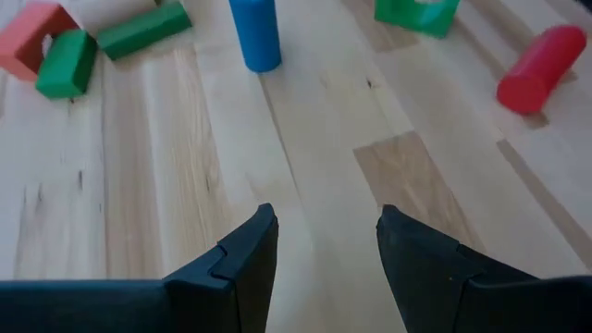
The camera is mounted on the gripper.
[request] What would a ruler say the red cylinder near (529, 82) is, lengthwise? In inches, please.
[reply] 2.6 inches
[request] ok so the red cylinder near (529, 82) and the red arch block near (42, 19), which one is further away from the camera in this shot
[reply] the red arch block
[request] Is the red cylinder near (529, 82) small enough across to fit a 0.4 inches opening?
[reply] nope
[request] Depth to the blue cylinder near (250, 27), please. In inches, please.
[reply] 7.8 inches
